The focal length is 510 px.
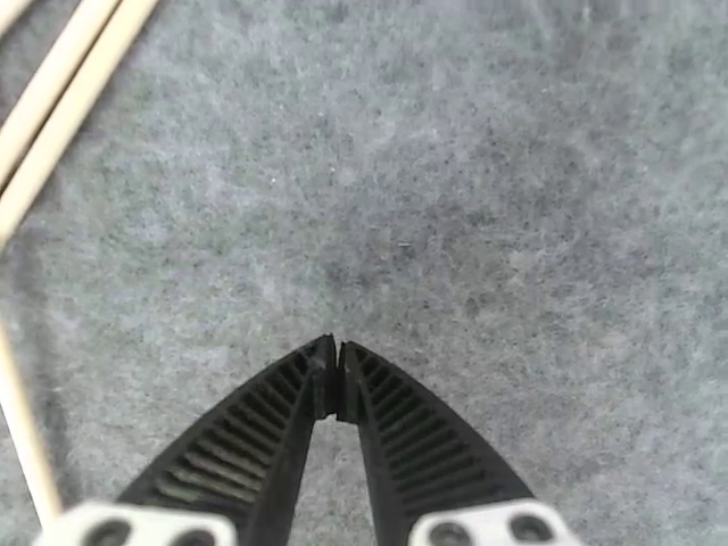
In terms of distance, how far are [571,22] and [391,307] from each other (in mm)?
86

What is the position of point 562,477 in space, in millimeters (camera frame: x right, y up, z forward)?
(55, -60, 152)

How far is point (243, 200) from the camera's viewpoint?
13.1 cm

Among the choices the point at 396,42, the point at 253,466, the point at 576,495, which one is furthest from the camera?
the point at 576,495

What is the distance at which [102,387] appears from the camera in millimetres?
136

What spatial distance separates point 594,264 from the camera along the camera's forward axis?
14.1 cm

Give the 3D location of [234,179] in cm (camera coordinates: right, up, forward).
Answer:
(-3.6, 2.4, 13.1)

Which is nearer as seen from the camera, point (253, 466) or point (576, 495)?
point (253, 466)

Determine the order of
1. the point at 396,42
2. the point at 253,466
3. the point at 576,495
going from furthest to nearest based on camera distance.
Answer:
the point at 576,495 → the point at 396,42 → the point at 253,466

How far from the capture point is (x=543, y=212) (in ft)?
0.451

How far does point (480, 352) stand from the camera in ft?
0.467

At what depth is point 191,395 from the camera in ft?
0.452

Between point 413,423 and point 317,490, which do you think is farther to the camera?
point 317,490

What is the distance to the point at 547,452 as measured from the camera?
150mm

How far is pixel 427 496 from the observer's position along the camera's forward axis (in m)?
0.080

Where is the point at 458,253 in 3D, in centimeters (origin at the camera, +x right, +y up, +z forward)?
(2.2, 0.6, 13.7)

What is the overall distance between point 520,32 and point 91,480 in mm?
164

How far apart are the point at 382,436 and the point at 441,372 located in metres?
0.051

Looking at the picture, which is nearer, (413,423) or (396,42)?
(413,423)

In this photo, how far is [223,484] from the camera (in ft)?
0.267

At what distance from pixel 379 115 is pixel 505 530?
3.84 inches

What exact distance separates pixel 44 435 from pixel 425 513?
0.371 feet

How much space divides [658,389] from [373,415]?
95 mm
